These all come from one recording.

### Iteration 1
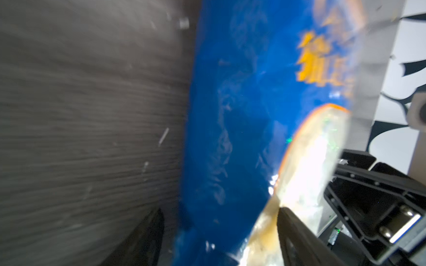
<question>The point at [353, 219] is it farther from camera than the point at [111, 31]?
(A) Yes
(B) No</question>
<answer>(A) Yes</answer>
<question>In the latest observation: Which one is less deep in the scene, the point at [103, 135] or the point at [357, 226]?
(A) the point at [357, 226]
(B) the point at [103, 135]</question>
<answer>(B) the point at [103, 135]</answer>

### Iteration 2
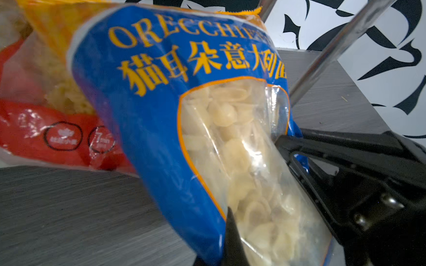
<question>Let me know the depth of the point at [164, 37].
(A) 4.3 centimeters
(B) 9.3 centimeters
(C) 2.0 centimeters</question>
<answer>(B) 9.3 centimeters</answer>
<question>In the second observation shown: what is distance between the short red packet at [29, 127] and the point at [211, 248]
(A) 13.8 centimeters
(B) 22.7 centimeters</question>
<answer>(A) 13.8 centimeters</answer>
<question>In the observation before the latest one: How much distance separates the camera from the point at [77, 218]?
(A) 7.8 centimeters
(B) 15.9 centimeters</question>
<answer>(A) 7.8 centimeters</answer>
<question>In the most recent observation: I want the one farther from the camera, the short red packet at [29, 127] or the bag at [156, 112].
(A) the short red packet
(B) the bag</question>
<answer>(A) the short red packet</answer>
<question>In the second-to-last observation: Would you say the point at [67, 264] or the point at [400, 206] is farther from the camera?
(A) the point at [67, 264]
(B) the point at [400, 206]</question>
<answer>(B) the point at [400, 206]</answer>
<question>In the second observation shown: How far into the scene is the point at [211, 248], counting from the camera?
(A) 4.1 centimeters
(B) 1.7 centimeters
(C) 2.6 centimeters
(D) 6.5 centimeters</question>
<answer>(D) 6.5 centimeters</answer>
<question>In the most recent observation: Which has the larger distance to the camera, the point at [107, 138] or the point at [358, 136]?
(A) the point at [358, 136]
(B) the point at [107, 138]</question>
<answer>(B) the point at [107, 138]</answer>
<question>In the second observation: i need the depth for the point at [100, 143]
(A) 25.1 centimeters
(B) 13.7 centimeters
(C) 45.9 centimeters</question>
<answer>(B) 13.7 centimeters</answer>
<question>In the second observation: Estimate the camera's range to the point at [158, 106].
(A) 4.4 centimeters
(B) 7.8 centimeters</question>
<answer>(B) 7.8 centimeters</answer>
